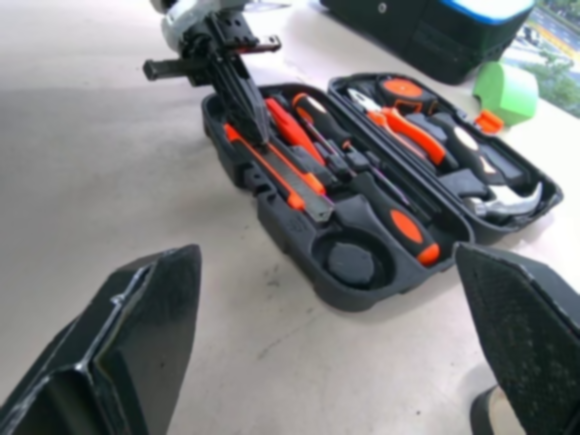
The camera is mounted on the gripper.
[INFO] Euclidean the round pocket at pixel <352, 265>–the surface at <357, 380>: 7.2 centimetres
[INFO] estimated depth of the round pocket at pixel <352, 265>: 23.9 centimetres
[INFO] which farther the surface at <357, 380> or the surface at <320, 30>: the surface at <320, 30>
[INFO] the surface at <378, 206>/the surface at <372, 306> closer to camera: the surface at <372, 306>
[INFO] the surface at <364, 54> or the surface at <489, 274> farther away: the surface at <364, 54>
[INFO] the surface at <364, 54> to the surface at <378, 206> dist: 31.7 centimetres
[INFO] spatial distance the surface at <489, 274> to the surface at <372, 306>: 15.8 centimetres
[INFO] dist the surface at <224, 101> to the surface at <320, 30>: 31.6 centimetres
